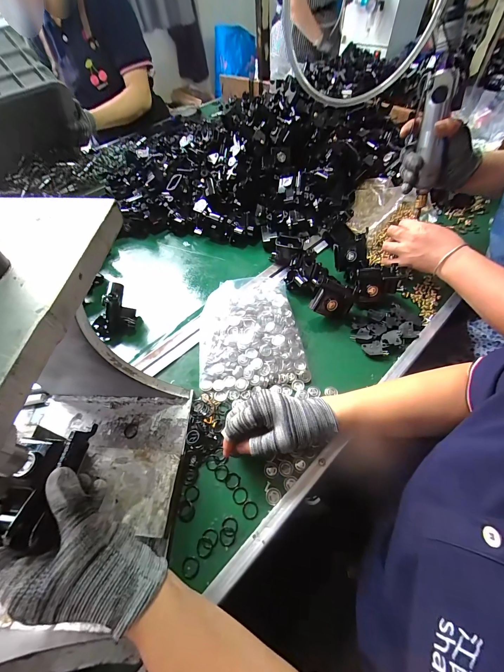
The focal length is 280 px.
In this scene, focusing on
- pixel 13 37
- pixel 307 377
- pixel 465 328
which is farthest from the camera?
pixel 13 37

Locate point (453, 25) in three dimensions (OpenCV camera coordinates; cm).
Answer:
(25.5, -39.3, 34.9)

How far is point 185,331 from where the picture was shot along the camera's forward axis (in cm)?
46.7

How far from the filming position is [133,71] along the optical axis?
35.41 inches

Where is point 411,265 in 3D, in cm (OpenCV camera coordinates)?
(27.1, -12.1, 47.0)

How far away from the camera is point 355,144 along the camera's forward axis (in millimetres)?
622

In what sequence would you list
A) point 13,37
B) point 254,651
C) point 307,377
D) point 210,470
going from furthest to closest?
1. point 13,37
2. point 307,377
3. point 210,470
4. point 254,651

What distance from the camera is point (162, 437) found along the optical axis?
35.6 centimetres

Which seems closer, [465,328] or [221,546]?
[221,546]

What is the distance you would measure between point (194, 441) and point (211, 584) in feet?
0.469

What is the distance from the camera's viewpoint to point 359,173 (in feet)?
2.141

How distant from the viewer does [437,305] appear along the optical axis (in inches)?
18.55

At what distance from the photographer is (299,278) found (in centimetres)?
48.6

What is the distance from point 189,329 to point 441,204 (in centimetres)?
65.6

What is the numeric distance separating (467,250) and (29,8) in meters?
1.373

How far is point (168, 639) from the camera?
19.1 cm

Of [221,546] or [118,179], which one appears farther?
[118,179]

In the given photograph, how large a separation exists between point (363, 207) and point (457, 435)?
20.57 inches

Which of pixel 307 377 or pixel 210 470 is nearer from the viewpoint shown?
pixel 210 470

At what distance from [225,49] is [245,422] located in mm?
2705

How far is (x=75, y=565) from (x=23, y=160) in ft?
3.507

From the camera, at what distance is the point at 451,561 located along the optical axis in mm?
198

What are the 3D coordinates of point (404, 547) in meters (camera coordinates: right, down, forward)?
(0.133, 0.184, 0.240)
